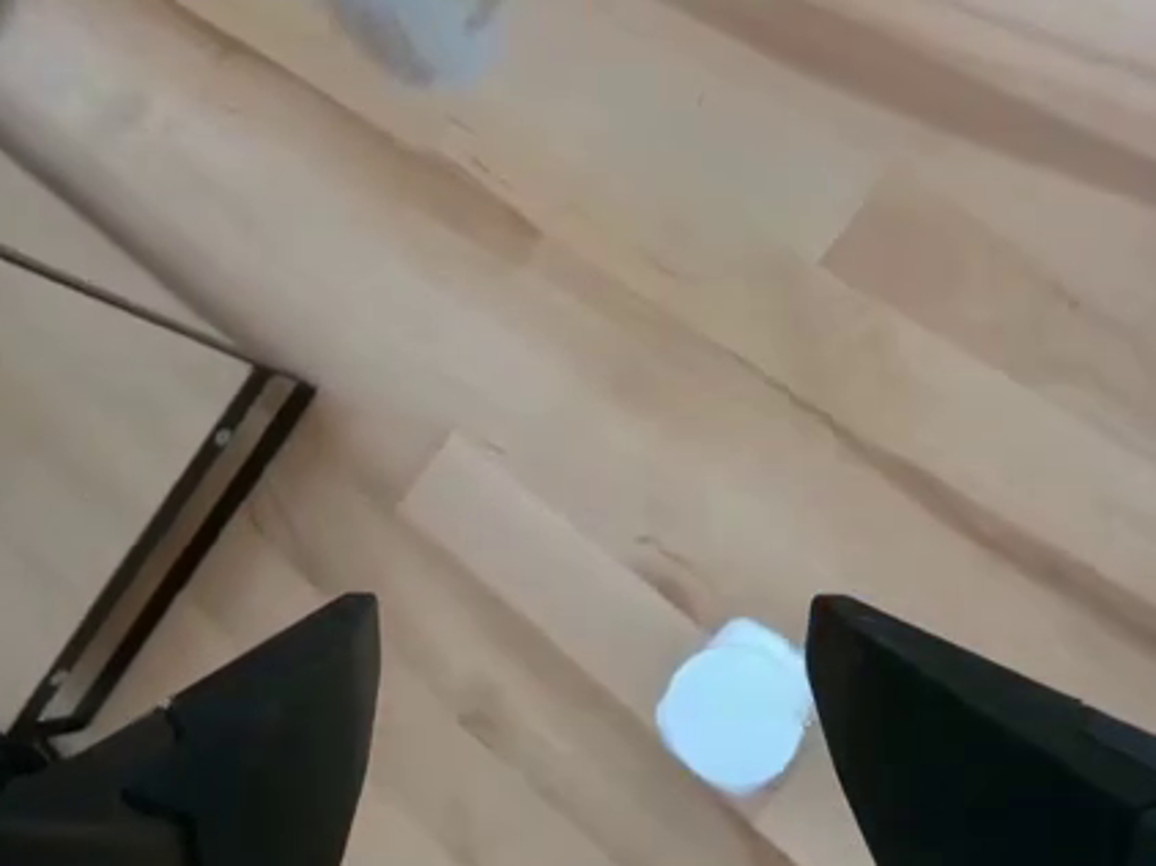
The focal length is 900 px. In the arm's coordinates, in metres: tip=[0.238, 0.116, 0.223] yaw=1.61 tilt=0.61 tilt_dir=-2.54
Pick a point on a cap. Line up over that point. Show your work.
Cap: pixel (735, 705)
Where the gripper would land: (756, 620)
Error right in the picture ≈ -0.004 m
Error up in the picture ≈ -0.024 m
Picture right, in the arm's axes = (cos(yaw), sin(yaw)) = (cos(1.61), sin(1.61)) = (-0.039, 0.999)
Picture up, in the arm's axes = (-sin(yaw), cos(yaw)) = (-0.999, -0.039)
Move = error right × picture right + error up × picture up = -0.004 × (-0.039, 0.999) + (-0.024) × (-0.999, -0.039) = (0.024, -0.003) m
Goal = tip + move = (0.238, 0.116) + (0.024, -0.003) = (0.262, 0.113) m
Distance to move = √(0.024² + (-0.003)²) = 0.024 m
Lined up already (within 0.02 m)? 0.024 ≥ 0.02, so no
